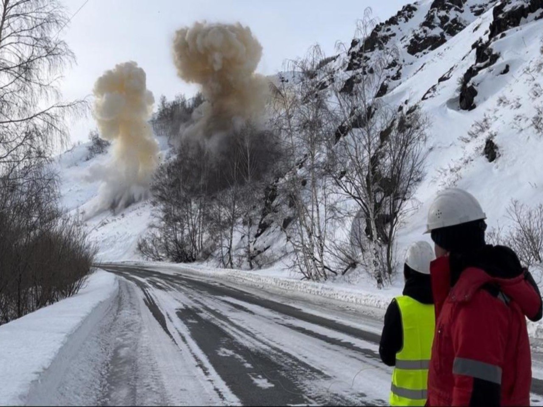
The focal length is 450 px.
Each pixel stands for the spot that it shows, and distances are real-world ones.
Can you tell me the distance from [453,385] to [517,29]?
93.3 ft

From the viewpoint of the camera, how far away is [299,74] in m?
16.1

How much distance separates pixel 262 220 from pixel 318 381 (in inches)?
1029

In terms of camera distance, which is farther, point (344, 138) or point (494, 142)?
point (494, 142)

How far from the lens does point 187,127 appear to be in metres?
50.8

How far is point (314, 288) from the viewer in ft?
45.2

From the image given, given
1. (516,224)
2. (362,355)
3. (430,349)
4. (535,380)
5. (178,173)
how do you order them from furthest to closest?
(178,173) → (516,224) → (362,355) → (535,380) → (430,349)

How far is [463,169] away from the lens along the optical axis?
18.1 meters

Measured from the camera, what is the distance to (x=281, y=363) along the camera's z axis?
17.0ft

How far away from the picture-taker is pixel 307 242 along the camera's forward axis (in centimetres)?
1953

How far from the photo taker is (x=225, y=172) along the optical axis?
3491 cm

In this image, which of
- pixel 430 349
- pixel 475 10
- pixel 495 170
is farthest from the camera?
pixel 475 10

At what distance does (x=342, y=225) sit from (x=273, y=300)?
20.4 feet

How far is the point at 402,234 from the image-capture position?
17547mm

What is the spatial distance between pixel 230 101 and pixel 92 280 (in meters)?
29.0

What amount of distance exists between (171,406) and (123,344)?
2.90 m

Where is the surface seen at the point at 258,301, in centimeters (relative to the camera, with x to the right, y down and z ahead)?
(-35, 255, 1170)

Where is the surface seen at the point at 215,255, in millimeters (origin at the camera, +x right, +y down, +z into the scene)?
(-4140, 3825, 33250)

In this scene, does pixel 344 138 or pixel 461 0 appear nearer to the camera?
pixel 344 138

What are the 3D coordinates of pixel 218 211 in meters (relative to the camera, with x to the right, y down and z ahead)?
(-3.71, 0.55, 31.50)

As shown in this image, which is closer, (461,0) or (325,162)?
(325,162)

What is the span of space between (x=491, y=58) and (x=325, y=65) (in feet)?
43.3

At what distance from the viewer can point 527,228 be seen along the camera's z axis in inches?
449
